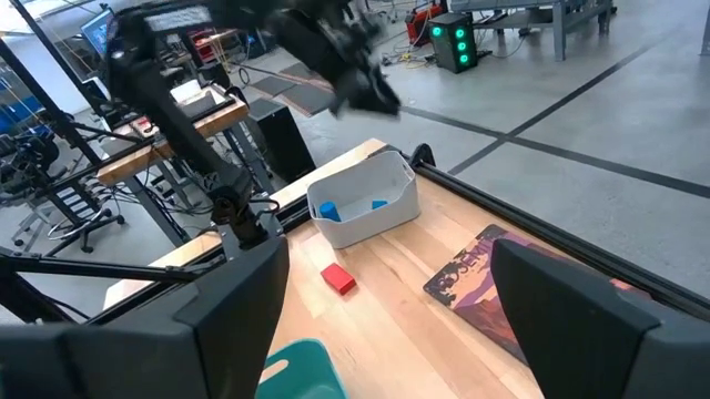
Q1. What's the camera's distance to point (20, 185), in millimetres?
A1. 1439 mm

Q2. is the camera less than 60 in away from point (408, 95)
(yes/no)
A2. No

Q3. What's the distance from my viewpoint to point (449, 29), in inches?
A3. 128.3 in

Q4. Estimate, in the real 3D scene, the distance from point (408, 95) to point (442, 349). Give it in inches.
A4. 123.1 in

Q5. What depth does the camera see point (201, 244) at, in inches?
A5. 31.8 in

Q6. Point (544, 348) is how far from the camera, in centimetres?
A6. 8.1 cm

